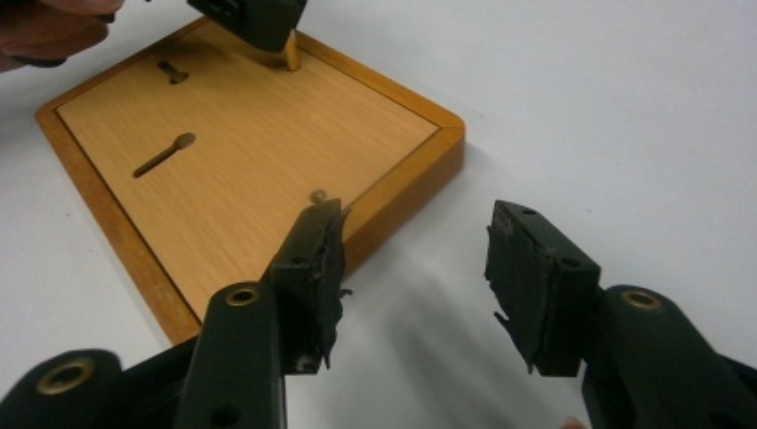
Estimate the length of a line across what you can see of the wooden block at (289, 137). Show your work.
Physical size ≈ 12.0 cm
Edge pixels: (108, 236), (390, 82)
Size in the image = √((390 − 108)² + (236 − 82)²) = 321 px
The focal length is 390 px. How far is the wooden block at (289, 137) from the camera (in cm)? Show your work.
Depth = focal length × physical size / size in the image = 390 × 12.0 / 321 = 14.6 cm
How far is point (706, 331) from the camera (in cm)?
11.0
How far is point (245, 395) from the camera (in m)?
0.048
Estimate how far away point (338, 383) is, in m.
0.117
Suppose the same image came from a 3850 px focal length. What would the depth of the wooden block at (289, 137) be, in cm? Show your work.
Depth = focal length × physical size / size in the image = 3850 × 12.0 / 321 = 143.9 cm
